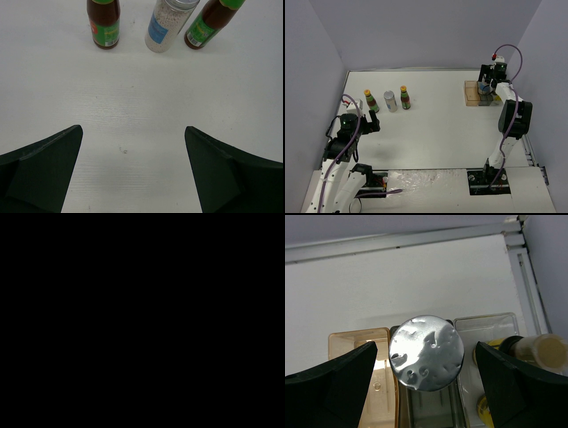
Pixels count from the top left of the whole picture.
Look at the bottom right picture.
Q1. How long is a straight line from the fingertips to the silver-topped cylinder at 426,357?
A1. 0.9 inches

